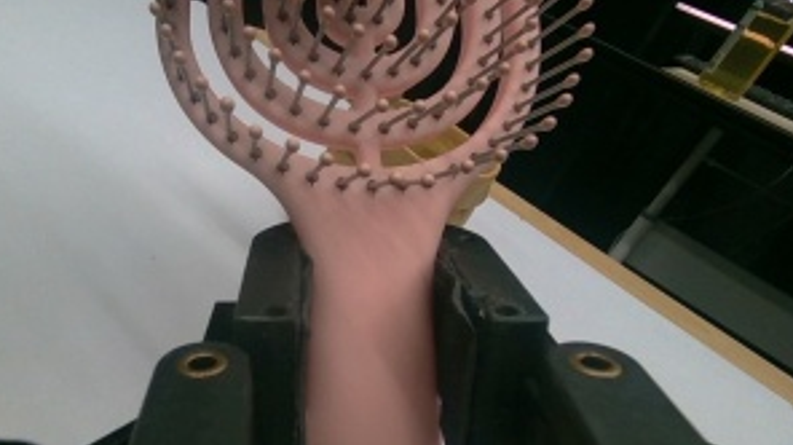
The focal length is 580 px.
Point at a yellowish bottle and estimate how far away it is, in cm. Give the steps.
Pixel: (775, 14)
Endpoints: (748, 10), (786, 41)
Apparent span = sqrt((786 - 748)**2 + (41 - 10)**2) = 49 px
Real span ~ 8.3 cm
Distance = focal length * real span / apparent span = 580 * 8.3 / 49 = 98.2 cm
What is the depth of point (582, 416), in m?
0.060
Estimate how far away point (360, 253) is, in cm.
9.0
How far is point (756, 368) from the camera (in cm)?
42.0
